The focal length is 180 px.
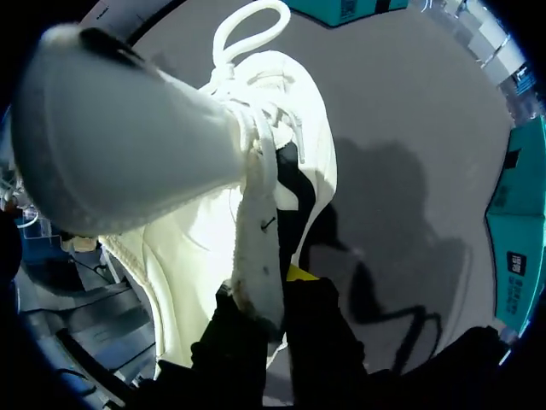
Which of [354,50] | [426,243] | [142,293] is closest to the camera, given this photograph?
[426,243]

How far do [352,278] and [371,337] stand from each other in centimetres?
11.4

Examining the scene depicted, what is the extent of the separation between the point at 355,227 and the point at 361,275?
59 millimetres

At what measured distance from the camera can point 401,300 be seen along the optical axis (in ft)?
0.544

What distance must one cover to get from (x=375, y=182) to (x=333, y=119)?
3.46 inches

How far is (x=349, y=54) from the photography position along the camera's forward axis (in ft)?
0.618

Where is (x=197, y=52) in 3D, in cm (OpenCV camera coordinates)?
(-15.5, -28.0, 24.3)

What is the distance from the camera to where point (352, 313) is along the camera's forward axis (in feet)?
0.588

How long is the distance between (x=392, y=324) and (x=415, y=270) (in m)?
0.085

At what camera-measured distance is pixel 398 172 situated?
176mm

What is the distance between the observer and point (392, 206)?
0.579ft

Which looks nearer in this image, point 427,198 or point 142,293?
point 427,198

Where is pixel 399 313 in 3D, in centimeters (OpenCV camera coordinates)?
(16.7, 16.0, 16.4)

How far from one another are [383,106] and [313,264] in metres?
0.213

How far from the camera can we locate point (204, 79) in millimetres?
233

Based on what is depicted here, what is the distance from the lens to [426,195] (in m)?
0.167

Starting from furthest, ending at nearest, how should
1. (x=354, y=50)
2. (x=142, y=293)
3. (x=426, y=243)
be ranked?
1. (x=142, y=293)
2. (x=354, y=50)
3. (x=426, y=243)

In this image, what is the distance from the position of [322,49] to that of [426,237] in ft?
0.975

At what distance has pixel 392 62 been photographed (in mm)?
175

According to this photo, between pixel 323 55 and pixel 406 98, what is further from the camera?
pixel 323 55

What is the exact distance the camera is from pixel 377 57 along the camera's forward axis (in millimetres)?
180

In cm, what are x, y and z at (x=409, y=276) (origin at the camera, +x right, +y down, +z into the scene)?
(16.8, 10.1, 16.6)
